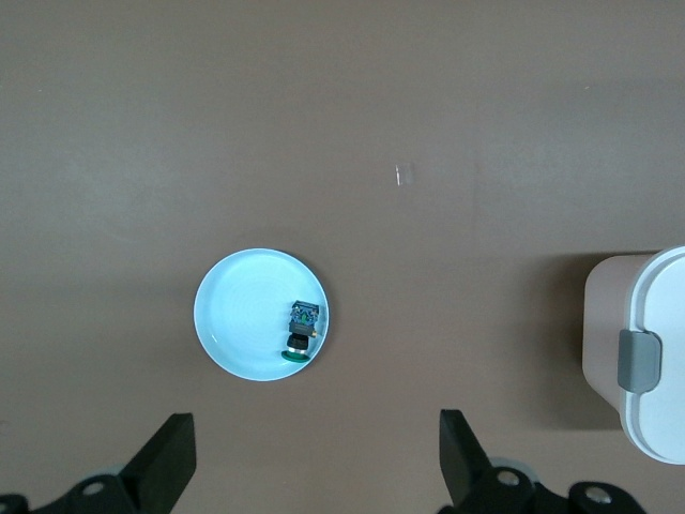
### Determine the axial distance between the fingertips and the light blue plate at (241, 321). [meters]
Roughly 0.417 m.

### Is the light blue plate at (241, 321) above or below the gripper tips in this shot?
The light blue plate at (241, 321) appears above the gripper tips in the shot.

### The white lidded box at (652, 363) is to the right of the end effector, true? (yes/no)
Yes.

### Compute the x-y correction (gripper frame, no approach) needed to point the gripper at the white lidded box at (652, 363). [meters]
Shift 0.328 m right and 0.066 m down.

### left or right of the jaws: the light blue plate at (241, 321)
left

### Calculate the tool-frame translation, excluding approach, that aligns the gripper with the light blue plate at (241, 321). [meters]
Shift 0.138 m left and 0.059 m down.

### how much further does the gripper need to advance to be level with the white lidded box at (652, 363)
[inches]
10.2 in in the pointing direction.

